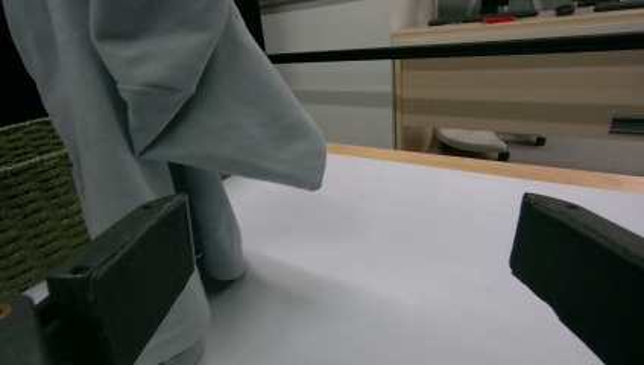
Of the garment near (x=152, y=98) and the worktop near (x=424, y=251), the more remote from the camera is the worktop.
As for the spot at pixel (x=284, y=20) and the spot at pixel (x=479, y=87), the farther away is the spot at pixel (x=284, y=20).
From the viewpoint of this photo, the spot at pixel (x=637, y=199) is 35 centimeters away.
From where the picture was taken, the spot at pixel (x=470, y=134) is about 188 centimeters away.
